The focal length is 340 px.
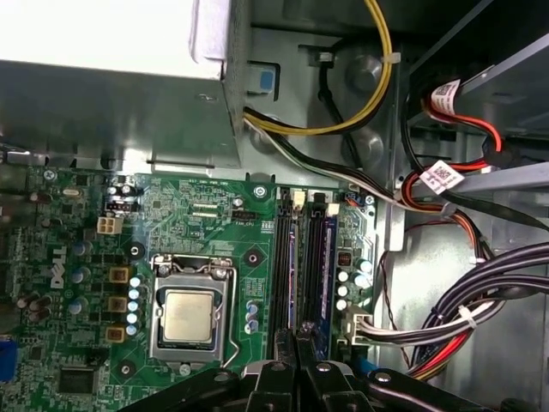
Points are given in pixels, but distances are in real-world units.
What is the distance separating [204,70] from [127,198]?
0.159 m

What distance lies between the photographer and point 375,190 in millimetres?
217

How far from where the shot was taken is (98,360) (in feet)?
0.694

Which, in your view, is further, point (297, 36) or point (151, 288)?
point (297, 36)

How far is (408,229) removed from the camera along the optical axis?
0.798 ft

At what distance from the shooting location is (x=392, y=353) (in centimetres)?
23.5

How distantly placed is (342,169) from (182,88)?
151 mm

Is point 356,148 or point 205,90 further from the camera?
point 356,148

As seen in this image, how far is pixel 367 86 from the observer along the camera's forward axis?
0.240m

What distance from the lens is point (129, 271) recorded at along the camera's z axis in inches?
8.25

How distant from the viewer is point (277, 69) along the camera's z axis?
9.28 inches

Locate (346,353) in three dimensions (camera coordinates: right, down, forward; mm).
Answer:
(46, 88, 210)

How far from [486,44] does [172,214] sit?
0.634 feet

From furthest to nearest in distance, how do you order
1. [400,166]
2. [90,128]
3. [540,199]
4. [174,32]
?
[400,166], [540,199], [90,128], [174,32]

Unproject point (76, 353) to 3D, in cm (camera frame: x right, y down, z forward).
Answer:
(-12.4, 9.0, 21.2)

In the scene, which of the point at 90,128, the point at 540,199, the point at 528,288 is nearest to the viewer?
the point at 90,128

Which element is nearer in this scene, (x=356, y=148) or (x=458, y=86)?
(x=458, y=86)

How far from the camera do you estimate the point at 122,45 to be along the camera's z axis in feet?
0.258

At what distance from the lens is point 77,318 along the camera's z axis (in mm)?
212

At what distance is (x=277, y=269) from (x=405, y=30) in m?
0.178

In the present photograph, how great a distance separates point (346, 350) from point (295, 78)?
0.602 feet

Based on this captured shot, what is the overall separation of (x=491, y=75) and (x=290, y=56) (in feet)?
0.428

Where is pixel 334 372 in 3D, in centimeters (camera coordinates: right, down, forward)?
(1.8, 4.9, 10.2)
